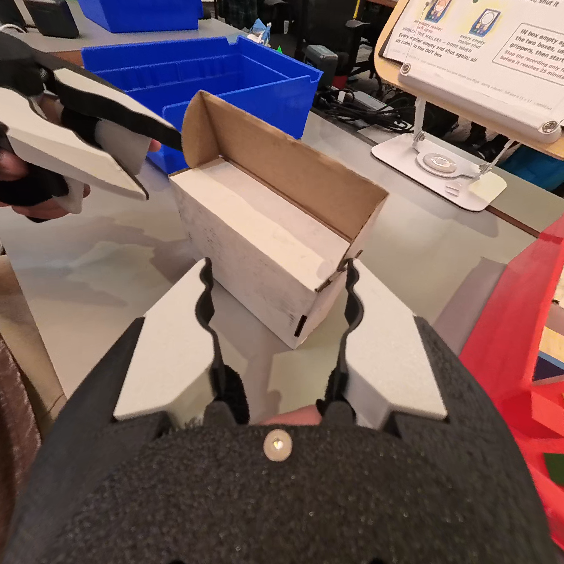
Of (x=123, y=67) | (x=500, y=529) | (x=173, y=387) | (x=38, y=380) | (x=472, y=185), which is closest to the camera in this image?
(x=500, y=529)

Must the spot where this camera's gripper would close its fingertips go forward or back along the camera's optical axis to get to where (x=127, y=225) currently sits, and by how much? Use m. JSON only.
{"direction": "forward", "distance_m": 0.139}

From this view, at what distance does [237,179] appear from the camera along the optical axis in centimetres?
19.2

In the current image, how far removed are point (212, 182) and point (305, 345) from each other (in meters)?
0.166

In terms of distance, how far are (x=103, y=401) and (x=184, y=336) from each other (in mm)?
26

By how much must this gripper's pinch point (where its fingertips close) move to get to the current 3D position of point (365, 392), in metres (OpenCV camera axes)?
(0.024, 0.046, -0.087)

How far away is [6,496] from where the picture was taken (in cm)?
17.7

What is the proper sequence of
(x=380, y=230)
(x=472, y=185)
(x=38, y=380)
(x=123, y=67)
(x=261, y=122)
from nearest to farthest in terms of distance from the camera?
(x=261, y=122), (x=38, y=380), (x=380, y=230), (x=123, y=67), (x=472, y=185)

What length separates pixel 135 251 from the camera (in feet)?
0.888

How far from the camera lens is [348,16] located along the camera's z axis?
146.9 cm

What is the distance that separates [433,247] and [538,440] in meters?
0.225

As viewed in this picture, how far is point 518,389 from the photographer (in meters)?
0.125

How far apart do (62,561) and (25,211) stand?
0.836ft

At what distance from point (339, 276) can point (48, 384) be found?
295 millimetres

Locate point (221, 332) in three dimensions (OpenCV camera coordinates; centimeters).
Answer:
(-5.8, 4.8, 22.9)

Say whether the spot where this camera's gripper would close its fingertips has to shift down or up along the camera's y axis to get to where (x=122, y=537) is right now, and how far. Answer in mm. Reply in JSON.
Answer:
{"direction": "down", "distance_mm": 57}

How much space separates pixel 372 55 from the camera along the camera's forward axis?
2.411 meters

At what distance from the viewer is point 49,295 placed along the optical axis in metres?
0.230

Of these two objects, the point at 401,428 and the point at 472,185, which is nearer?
the point at 401,428

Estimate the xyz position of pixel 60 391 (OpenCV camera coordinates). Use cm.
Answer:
(-21.3, 10.5, 22.8)

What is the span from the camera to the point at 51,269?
0.807 ft

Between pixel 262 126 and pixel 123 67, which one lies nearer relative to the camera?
pixel 262 126

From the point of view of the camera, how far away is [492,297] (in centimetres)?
27.6

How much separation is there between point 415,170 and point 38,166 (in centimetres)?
51.0

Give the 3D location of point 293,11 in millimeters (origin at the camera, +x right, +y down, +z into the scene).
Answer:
(77, -1790, 1568)

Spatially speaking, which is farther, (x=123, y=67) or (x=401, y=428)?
(x=123, y=67)

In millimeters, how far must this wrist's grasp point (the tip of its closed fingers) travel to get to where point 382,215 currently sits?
271
